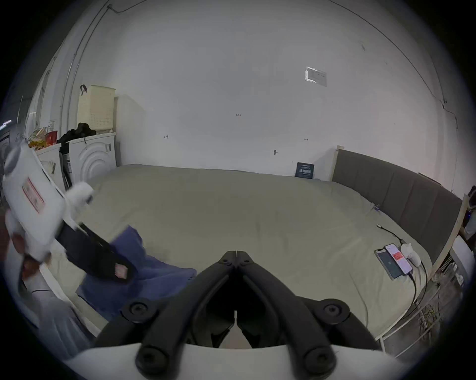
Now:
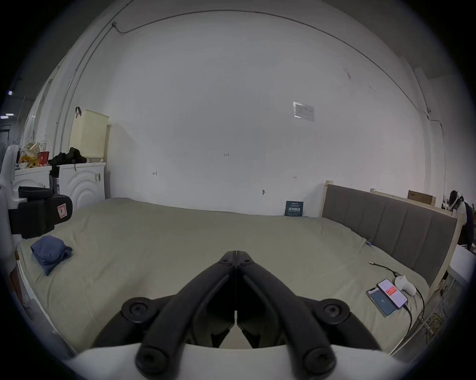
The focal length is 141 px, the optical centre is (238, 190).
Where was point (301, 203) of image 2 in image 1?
[312, 166]
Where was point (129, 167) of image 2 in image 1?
[139, 133]
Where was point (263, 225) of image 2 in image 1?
[274, 182]
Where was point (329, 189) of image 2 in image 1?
[340, 154]
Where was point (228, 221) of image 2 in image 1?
[240, 178]
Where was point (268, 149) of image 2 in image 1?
[280, 110]
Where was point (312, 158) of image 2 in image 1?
[323, 122]
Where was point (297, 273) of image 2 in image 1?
[308, 224]
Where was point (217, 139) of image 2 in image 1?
[228, 100]
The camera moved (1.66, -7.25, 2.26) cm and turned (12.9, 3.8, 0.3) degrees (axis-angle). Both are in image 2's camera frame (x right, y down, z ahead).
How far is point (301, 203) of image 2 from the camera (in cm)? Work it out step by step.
In image 1: (312, 166)
Lens distortion: too large to triangulate
Estimated depth ≈ 120.4 cm
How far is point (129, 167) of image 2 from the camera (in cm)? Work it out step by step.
In image 1: (139, 133)
Lens distortion: too large to triangulate
Estimated depth ≈ 110.2 cm
